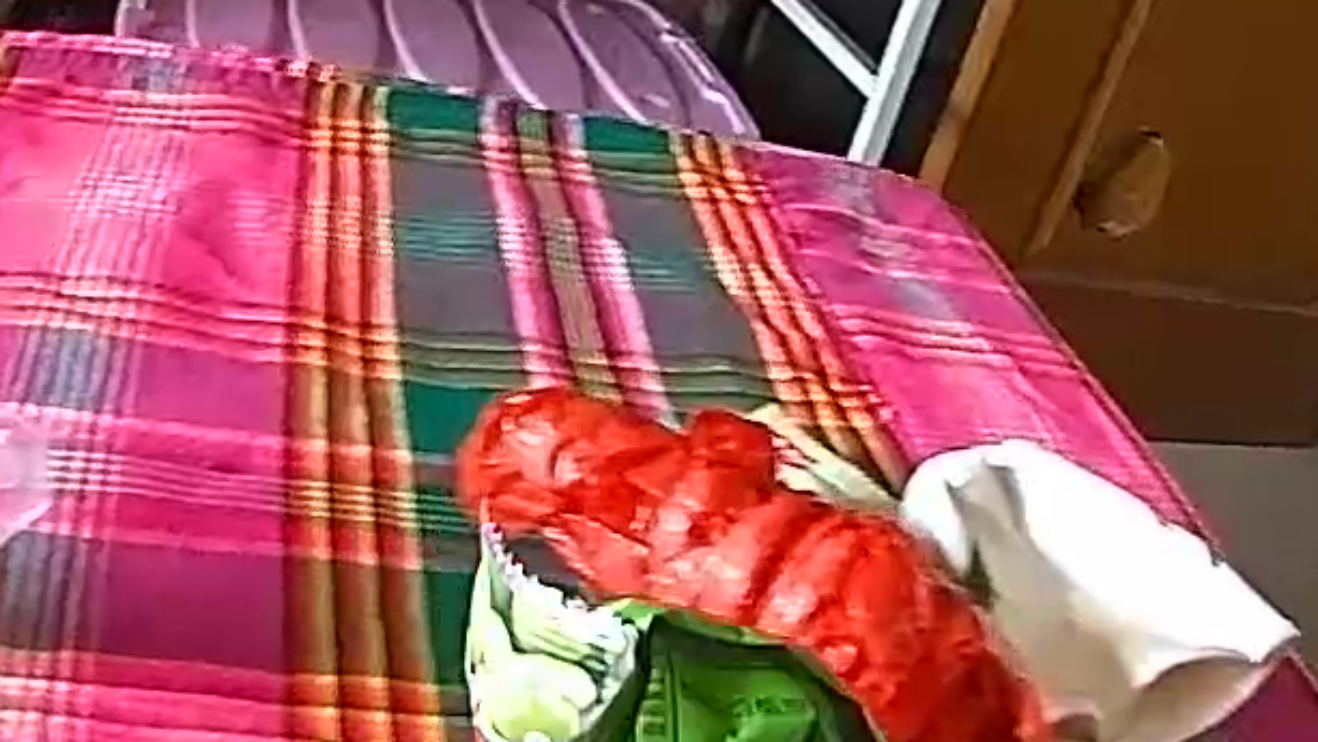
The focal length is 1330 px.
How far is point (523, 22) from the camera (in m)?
1.158
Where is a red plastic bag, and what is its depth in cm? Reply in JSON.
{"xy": [650, 512], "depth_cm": 26.6}
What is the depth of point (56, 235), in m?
0.346
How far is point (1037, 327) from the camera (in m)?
0.483
